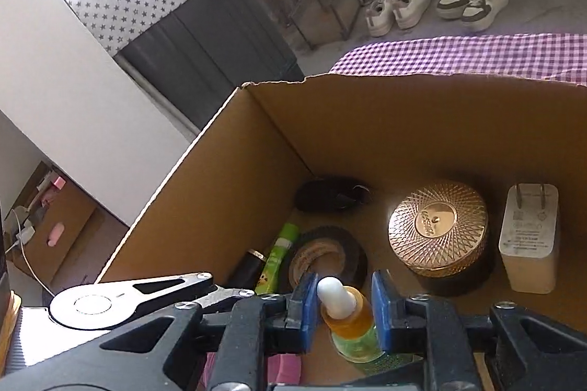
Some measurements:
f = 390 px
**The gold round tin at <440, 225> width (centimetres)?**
5.2 cm

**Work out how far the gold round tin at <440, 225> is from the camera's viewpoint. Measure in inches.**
7.6 in

